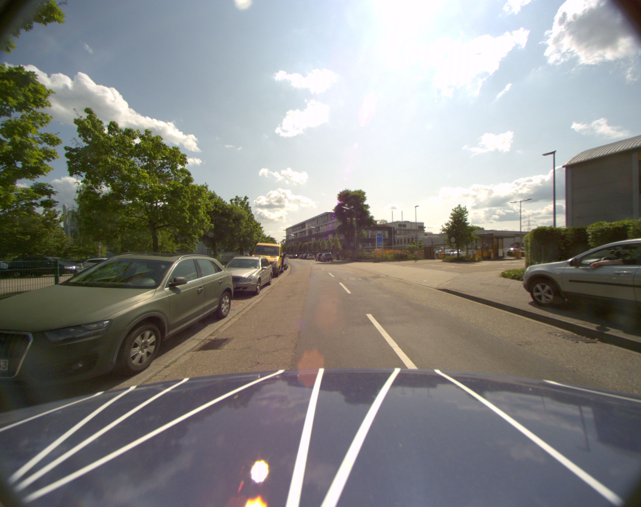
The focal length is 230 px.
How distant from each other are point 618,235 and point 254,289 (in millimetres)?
13581

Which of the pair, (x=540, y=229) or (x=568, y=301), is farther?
(x=540, y=229)

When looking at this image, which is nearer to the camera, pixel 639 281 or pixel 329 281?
pixel 639 281

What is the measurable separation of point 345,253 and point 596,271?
39.9m

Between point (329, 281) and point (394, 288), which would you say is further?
point (329, 281)

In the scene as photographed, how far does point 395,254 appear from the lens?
109 feet

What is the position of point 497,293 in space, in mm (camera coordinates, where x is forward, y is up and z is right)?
(7931, -1312, 6180)

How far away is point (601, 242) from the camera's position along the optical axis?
846 centimetres

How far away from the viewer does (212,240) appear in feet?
70.6

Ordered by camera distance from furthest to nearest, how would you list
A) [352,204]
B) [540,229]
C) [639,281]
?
[352,204] → [540,229] → [639,281]

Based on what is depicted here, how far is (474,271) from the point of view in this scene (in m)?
16.1

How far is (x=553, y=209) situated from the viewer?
15.8m

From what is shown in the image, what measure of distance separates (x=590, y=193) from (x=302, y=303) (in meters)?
20.7

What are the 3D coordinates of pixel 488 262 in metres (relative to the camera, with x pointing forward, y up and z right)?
(24.29, -0.74, 17.94)

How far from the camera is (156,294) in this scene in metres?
3.48

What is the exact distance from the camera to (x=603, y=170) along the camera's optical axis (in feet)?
47.1

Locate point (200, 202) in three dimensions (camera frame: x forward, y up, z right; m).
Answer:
(14.47, 3.42, -7.76)

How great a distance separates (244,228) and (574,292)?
26.7 metres

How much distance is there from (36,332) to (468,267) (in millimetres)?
23683

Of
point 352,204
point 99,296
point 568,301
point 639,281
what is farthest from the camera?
point 352,204

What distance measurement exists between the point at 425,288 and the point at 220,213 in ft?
63.9

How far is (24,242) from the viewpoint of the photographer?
20503 mm

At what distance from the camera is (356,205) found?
39797 millimetres
